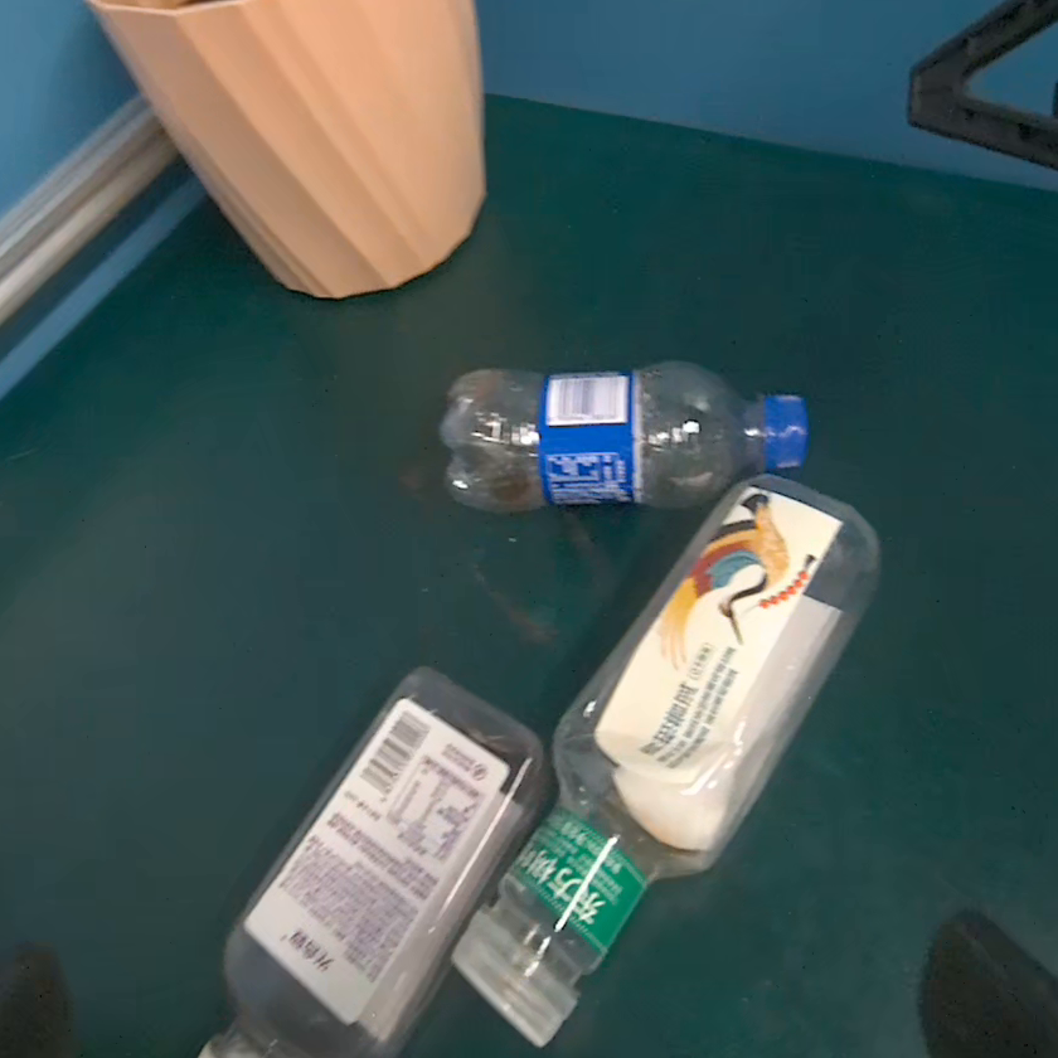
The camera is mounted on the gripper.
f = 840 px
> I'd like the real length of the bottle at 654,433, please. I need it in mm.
It's about 155 mm long.
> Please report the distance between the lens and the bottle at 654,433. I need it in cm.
Depth: 35.0 cm.
